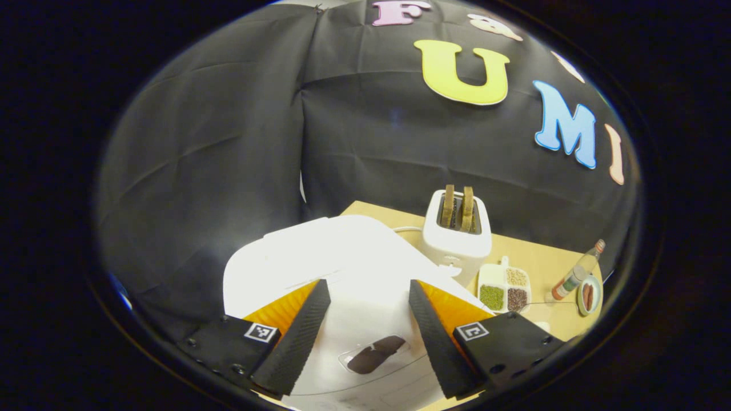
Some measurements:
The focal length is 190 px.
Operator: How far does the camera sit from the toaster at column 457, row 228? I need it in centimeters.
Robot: Around 35 cm
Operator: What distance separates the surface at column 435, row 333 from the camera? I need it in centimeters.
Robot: Around 7 cm
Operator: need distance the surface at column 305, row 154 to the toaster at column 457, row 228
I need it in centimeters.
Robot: Around 75 cm
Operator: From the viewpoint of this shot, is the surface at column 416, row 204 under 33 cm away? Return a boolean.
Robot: False
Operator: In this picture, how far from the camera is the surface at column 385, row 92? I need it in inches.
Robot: Around 21 in
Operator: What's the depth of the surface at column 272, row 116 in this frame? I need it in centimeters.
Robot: Around 58 cm
